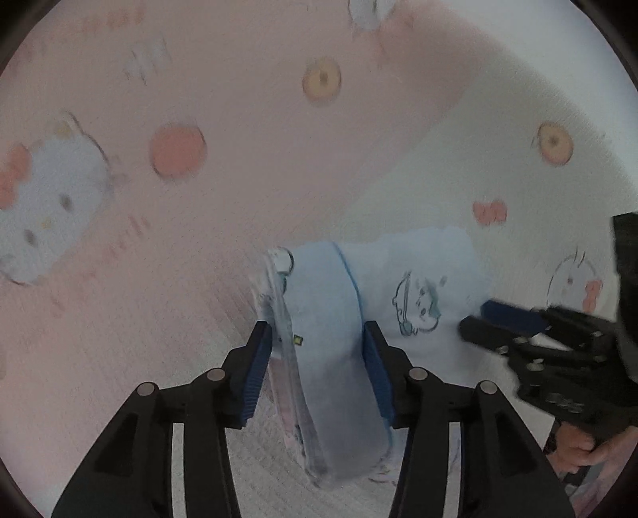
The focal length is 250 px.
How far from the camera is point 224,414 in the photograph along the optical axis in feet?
0.214

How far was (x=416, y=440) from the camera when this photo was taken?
5.2 cm

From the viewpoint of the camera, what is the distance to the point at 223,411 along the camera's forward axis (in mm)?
66
